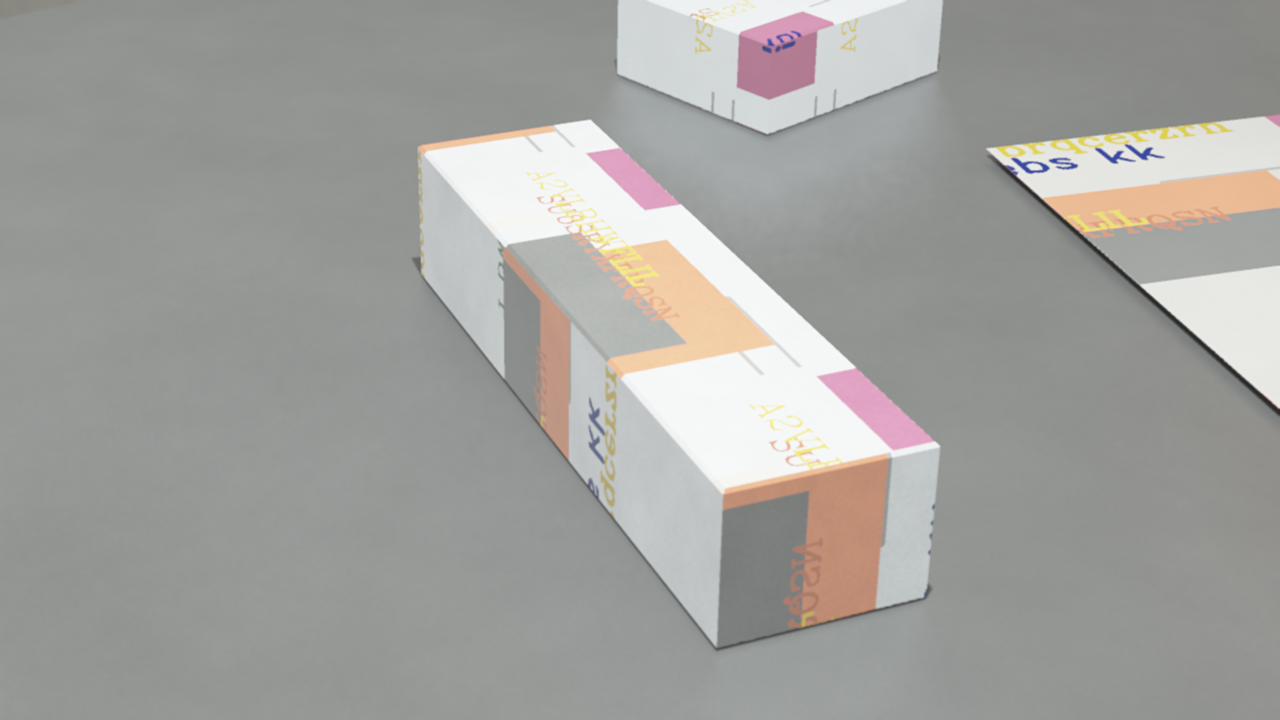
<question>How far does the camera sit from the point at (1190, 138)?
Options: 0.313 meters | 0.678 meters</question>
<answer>0.678 meters</answer>
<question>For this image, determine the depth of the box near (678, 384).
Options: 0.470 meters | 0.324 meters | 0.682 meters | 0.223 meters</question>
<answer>0.470 meters</answer>
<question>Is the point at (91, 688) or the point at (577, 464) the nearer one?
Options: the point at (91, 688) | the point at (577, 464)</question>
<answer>the point at (91, 688)</answer>
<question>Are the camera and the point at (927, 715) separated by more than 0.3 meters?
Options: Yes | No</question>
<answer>Yes</answer>
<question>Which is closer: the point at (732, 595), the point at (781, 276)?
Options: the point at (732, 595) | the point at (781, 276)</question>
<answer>the point at (732, 595)</answer>
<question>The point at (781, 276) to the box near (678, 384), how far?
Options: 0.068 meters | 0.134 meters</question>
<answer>0.134 meters</answer>
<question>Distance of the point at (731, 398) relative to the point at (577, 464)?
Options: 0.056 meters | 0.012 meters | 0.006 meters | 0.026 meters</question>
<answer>0.056 meters</answer>
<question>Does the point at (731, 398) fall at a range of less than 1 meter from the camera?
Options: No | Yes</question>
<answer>Yes</answer>
